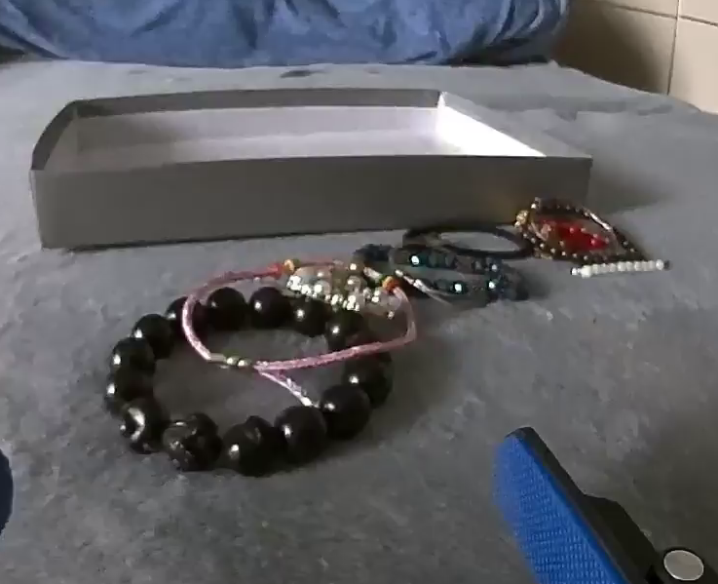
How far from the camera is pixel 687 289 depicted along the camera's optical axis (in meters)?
0.258

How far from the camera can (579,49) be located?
183.0cm

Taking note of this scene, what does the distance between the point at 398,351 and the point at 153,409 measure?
0.274 feet

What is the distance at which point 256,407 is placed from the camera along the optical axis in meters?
0.165

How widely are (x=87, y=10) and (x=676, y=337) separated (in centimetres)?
108.9

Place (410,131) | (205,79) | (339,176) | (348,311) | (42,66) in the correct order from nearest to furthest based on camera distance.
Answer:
(348,311) → (339,176) → (410,131) → (205,79) → (42,66)

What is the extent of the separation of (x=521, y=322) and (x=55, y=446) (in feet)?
0.535

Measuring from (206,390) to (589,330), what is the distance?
141mm

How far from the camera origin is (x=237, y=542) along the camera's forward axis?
12.0 centimetres

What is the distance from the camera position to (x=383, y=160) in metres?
0.269

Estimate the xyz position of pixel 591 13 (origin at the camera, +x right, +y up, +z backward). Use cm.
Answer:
(80.5, 89.7, -173.4)

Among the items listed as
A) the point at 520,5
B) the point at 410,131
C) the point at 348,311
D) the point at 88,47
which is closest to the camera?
the point at 348,311

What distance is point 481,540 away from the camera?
0.125 metres

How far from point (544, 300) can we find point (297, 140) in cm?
24.9

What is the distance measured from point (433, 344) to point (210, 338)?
74 millimetres

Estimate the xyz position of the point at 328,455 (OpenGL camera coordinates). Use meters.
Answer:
(-0.007, -0.042, -0.149)

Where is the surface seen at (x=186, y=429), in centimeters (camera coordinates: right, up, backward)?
(-4.1, -3.3, -13.8)

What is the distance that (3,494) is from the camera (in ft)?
0.300

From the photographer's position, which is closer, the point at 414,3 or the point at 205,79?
the point at 205,79

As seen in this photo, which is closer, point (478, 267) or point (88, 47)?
point (478, 267)

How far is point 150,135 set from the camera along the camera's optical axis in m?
0.400

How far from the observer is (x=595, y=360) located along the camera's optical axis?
197 mm
